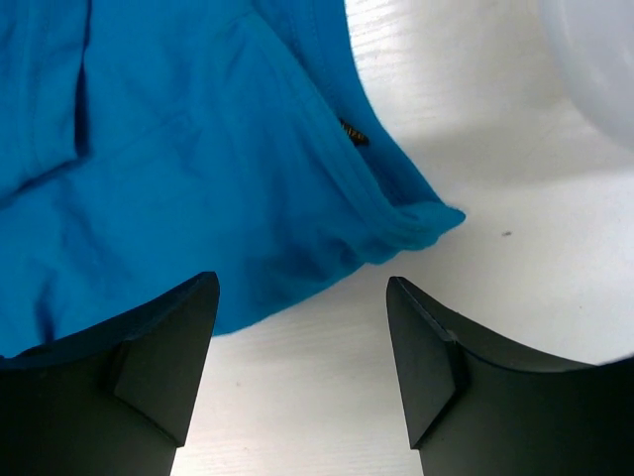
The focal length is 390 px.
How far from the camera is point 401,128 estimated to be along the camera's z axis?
16.9cm

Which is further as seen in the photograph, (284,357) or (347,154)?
(284,357)

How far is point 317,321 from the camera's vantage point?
20.5 cm

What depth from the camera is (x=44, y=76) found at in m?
0.175

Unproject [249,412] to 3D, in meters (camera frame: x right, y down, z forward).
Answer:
(-0.041, 0.100, 0.230)

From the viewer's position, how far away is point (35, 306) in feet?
0.710

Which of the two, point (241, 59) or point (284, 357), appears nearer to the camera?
point (241, 59)

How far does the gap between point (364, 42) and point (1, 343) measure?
0.261 metres

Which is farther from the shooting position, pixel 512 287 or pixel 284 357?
pixel 284 357

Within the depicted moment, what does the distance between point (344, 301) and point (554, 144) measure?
120 mm

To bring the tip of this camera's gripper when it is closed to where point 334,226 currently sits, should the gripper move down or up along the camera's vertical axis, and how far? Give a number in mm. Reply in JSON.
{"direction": "up", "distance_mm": 25}

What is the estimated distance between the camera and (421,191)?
175mm

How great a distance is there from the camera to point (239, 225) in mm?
189

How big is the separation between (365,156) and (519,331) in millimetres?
120

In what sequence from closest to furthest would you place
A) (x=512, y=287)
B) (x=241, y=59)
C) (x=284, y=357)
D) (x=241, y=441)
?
(x=241, y=59), (x=512, y=287), (x=284, y=357), (x=241, y=441)

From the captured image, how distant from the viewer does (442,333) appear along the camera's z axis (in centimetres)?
9.1

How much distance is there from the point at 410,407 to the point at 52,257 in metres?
0.196

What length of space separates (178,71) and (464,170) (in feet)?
0.436

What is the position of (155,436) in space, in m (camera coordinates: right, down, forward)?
(-0.041, 0.048, 0.097)

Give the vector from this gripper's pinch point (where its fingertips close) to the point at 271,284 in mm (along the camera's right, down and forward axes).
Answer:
(-17, 4, 46)

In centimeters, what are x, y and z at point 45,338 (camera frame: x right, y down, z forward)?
(-15.8, 5.5, 22.3)

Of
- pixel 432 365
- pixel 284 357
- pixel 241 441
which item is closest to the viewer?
pixel 432 365

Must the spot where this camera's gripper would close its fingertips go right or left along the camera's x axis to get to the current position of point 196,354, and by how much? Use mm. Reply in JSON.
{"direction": "left", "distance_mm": 34}

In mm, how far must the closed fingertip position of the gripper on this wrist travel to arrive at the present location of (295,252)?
43

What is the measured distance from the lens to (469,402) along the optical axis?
75 millimetres

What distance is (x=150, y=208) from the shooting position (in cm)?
19.0

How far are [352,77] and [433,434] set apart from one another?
13.5 centimetres
